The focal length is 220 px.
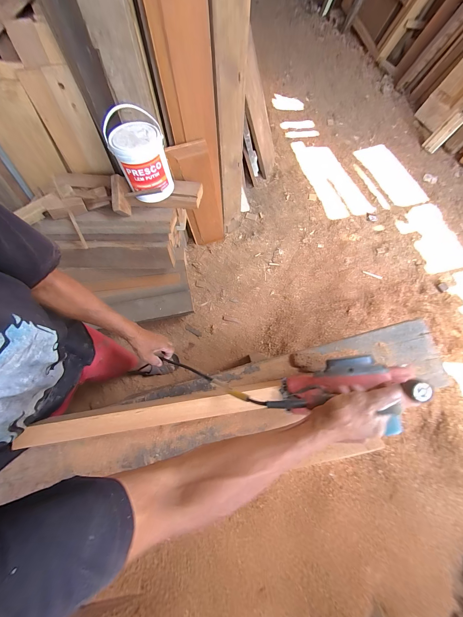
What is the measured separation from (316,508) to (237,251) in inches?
51.02

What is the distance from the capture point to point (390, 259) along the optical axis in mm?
1520

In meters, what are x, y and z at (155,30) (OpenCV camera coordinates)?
(-0.225, -0.830, 0.664)

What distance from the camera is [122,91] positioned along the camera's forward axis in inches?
28.42

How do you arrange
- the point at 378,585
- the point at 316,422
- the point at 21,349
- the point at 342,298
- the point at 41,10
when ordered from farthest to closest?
the point at 342,298 > the point at 41,10 > the point at 378,585 > the point at 316,422 > the point at 21,349

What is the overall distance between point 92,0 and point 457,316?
210.1cm

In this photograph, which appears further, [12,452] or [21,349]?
[12,452]

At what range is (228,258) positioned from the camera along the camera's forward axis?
57.33 inches

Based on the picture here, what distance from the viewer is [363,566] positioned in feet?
2.00

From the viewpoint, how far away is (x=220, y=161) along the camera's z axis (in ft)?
3.42

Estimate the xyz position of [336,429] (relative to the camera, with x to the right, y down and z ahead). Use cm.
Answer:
(15.5, 17.8, 32.8)

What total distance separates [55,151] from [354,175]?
6.406 ft

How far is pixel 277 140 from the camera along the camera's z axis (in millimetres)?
1764

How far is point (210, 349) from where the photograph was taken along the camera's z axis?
1299 millimetres

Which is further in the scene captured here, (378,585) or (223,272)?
(223,272)

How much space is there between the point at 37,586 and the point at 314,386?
0.42m

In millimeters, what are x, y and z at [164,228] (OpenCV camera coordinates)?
(-278, -329, 918)

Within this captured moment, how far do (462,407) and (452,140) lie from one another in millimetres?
2024

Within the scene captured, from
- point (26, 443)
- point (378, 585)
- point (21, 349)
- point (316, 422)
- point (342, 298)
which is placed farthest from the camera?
point (342, 298)

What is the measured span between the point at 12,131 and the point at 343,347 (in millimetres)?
1484

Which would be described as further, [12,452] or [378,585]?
[378,585]

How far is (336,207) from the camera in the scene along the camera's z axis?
1.66 metres

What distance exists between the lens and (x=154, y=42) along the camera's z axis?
68.0 cm
